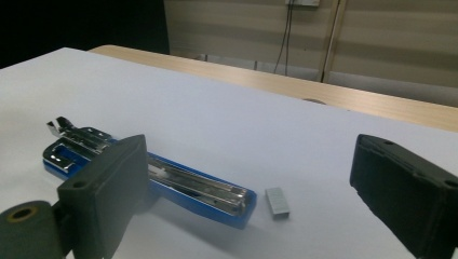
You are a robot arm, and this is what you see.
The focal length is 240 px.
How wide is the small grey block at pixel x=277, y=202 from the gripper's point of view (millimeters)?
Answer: 14 millimeters
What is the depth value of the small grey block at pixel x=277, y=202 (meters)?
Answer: 0.183 meters
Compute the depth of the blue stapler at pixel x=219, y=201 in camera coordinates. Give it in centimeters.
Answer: 15.0 centimeters
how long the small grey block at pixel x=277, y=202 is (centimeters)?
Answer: 2.4 centimeters
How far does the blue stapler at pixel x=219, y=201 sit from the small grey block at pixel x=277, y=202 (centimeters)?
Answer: 5.6 centimeters
